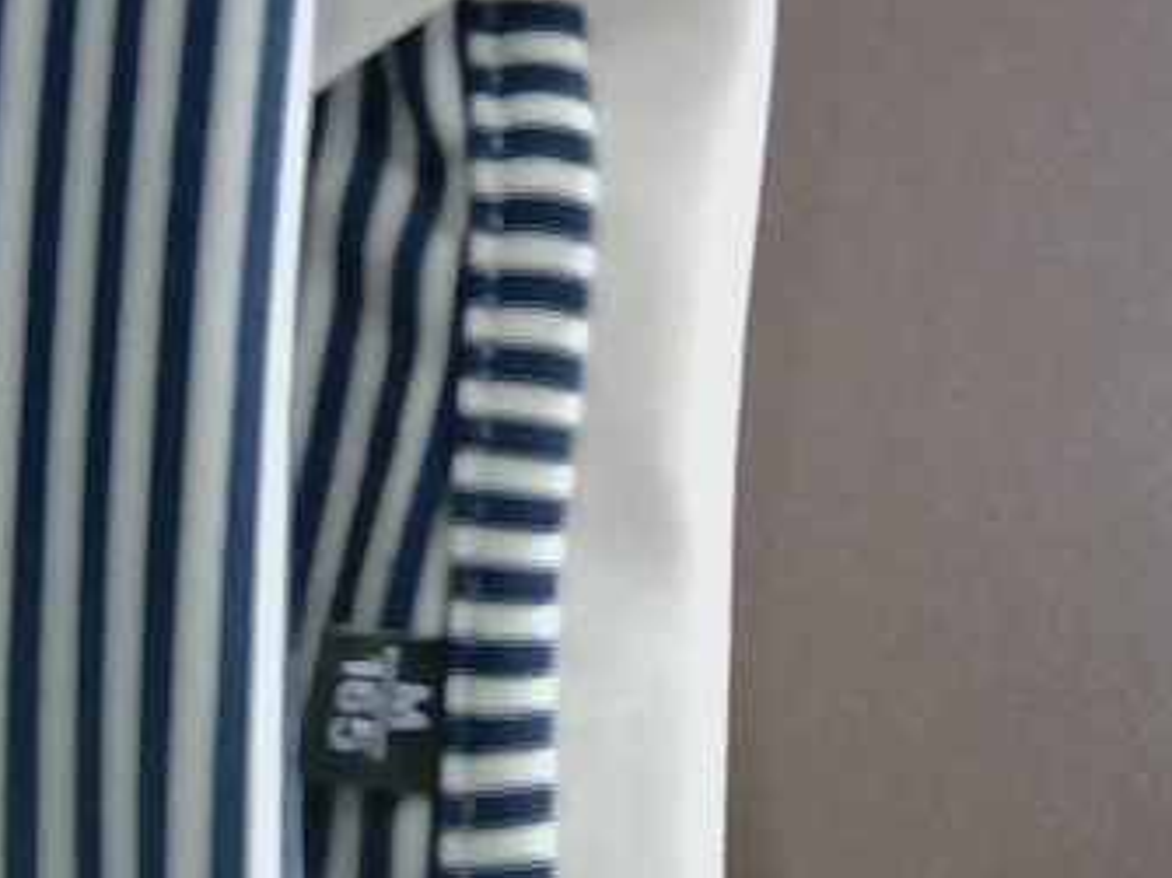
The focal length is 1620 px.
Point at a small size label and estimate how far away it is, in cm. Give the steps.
Position in the image: (379, 683)
Edges: (367, 784), (384, 635)
Apparent span = √((384 - 367)² + (784 - 635)²) = 150 px
Real span ≈ 1.4 cm
Distance from the camera = focal length × real span / apparent span = 1620 × 1.4 / 150 = 15.1 cm
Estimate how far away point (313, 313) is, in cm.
15.2
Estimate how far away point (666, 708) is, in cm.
15.7
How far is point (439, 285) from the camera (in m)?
0.149
